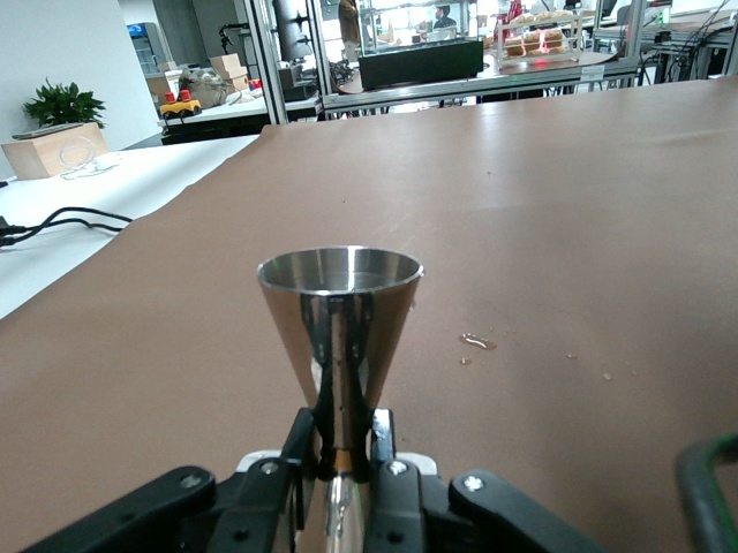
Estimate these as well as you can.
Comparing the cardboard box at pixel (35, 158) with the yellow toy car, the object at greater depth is the yellow toy car.
